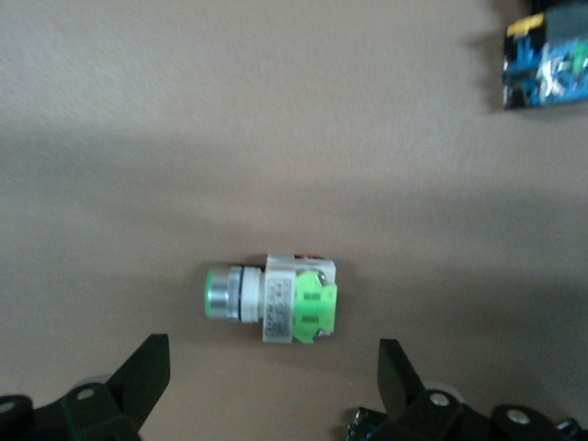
tool tip to the green button at (271, 298): 2.8 centimetres.
